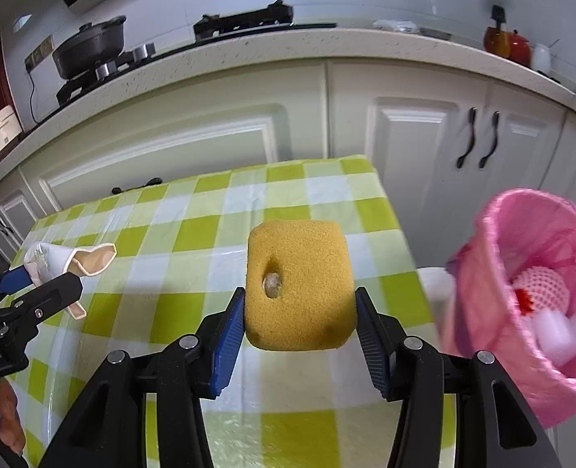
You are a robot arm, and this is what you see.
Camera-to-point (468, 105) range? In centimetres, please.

31.1

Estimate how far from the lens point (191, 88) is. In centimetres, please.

30.2

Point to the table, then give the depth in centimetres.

(200, 249), 28.1 centimetres

